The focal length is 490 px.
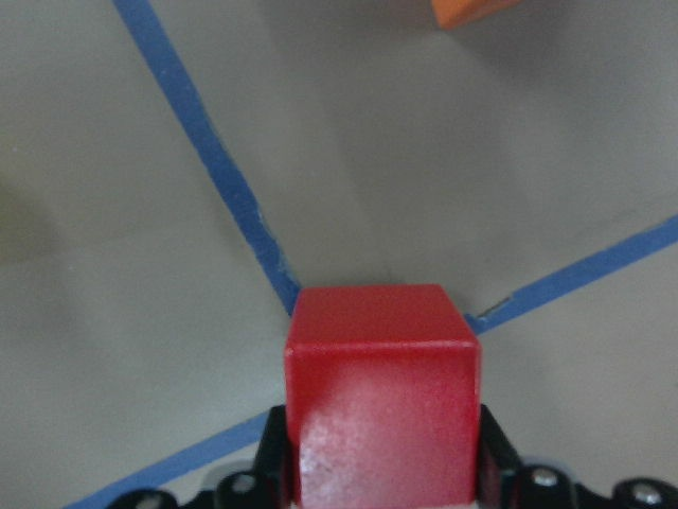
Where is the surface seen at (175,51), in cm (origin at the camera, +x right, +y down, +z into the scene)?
(-5.5, -6.7, 16.4)

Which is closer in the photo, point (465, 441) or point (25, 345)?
point (465, 441)

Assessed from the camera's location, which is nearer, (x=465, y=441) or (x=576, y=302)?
(x=465, y=441)

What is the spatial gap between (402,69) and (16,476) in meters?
0.224

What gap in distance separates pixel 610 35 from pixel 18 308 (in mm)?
234

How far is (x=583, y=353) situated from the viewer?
19.7 cm

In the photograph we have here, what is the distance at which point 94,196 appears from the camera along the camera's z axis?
0.576 feet

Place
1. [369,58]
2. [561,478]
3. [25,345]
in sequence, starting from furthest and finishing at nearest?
[25,345], [369,58], [561,478]

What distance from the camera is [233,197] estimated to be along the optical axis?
177 millimetres

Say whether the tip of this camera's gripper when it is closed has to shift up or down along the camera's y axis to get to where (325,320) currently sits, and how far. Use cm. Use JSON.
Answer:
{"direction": "up", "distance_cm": 3.9}

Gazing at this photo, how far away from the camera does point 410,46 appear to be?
165mm

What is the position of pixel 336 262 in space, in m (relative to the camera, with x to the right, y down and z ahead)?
(-0.002, 0.003, 0.184)

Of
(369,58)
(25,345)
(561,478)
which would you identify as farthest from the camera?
(25,345)

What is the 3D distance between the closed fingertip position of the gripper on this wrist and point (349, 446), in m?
0.035

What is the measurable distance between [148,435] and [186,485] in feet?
0.091

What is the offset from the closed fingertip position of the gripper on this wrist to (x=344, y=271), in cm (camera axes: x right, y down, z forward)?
(-1.0, -5.1, 2.5)

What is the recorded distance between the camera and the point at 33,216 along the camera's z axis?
17.7 cm

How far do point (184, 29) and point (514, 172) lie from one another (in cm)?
12.3

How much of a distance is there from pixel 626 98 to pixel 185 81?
0.152 meters

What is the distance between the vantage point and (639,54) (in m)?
0.168

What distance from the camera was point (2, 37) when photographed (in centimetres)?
16.1

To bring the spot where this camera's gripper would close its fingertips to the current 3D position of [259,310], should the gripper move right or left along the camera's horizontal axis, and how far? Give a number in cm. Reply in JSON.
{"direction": "left", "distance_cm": 4.3}

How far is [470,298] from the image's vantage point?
0.622ft

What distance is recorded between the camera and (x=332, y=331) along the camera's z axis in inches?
5.24

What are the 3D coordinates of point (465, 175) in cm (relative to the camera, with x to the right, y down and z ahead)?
(4.5, -2.8, 17.7)

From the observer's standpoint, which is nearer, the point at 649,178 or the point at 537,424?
the point at 649,178

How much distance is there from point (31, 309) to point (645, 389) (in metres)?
0.246
